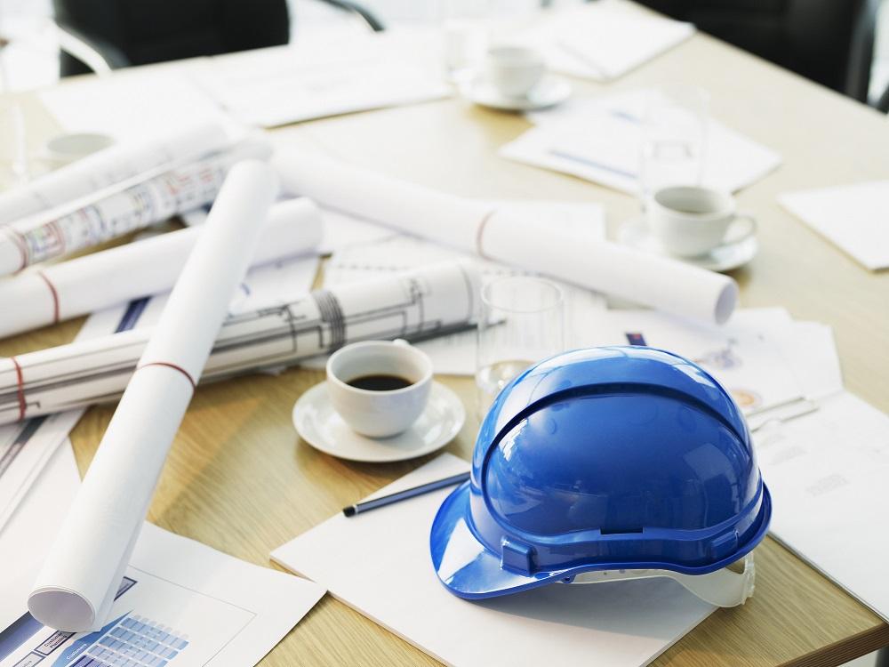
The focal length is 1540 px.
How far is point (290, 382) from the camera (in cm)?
148.9
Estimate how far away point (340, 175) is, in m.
1.831
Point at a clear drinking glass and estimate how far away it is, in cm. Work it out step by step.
Location: (516, 331)
Endpoints: (479, 413), (541, 279)
Size in pixels = sqrt((541 - 479)**2 + (413 - 279)**2) = 148 px
Real size ~ 13.7 cm
Distance from the camera = focal length * real size / size in pixels = 1540 * 13.7 / 148 = 142.6 cm
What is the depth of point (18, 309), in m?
1.545
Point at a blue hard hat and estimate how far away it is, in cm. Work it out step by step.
Location: (603, 478)
Endpoints: (432, 526), (749, 435)
Size in pixels = sqrt((749 - 432)**2 + (526 - 435)**2) = 330 px
Real size ~ 24.8 cm
Distance from the camera = focal length * real size / size in pixels = 1540 * 24.8 / 330 = 115.7 cm
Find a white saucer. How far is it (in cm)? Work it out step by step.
Location: (375, 448)
Endpoints: (297, 429), (462, 425)
Size in pixels = sqrt((462 - 297)**2 + (429 - 425)**2) = 165 px
Real size ~ 14.9 cm
Distance from the camera = focal length * real size / size in pixels = 1540 * 14.9 / 165 = 139.1 cm
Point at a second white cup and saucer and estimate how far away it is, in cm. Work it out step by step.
Location: (378, 405)
Endpoints: (294, 408), (461, 403)
Size in pixels = sqrt((461 - 294)**2 + (408 - 403)**2) = 167 px
Real size ~ 15.1 cm
Distance from the camera = focal length * real size / size in pixels = 1540 * 15.1 / 167 = 139.2 cm
